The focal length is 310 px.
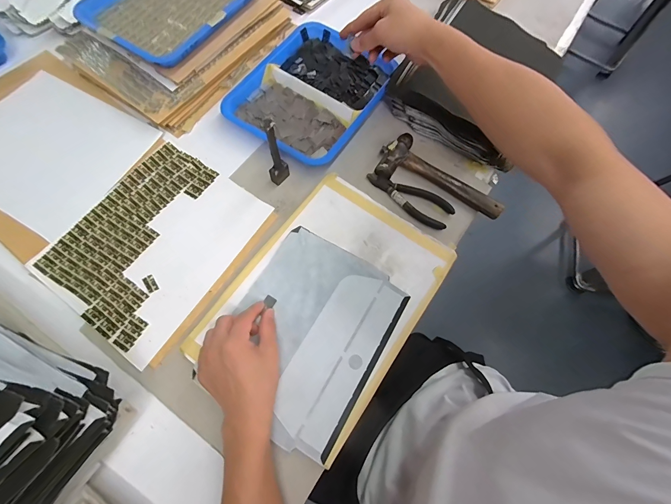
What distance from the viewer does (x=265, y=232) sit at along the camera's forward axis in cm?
48.5

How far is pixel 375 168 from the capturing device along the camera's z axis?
507 millimetres

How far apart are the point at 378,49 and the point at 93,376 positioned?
55.9 cm

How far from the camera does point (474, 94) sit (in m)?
0.384

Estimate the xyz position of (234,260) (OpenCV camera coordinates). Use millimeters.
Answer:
(-153, 12, 469)

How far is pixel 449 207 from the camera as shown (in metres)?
0.491

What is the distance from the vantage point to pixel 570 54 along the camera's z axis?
144.3cm

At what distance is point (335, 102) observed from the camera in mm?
540

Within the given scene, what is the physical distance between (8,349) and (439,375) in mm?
596

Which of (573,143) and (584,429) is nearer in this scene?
(584,429)

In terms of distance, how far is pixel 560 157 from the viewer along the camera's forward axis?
32.8 cm

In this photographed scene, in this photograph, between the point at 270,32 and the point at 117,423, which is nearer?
the point at 117,423

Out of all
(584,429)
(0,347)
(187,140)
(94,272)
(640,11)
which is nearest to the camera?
(584,429)

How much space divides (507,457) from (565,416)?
6.7 cm

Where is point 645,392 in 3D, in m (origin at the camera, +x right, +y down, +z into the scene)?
(0.216, 0.097, 0.216)

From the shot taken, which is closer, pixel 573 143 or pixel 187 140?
pixel 573 143

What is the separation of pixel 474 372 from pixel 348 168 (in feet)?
1.335

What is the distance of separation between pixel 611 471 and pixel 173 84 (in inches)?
27.40

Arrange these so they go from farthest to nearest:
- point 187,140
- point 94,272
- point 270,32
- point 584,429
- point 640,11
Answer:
1. point 640,11
2. point 270,32
3. point 187,140
4. point 94,272
5. point 584,429

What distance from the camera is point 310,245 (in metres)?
0.461

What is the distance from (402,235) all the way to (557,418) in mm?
281

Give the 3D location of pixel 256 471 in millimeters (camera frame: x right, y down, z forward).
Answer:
(-81, 226, 319)

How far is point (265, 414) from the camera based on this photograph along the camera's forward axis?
1.111 feet
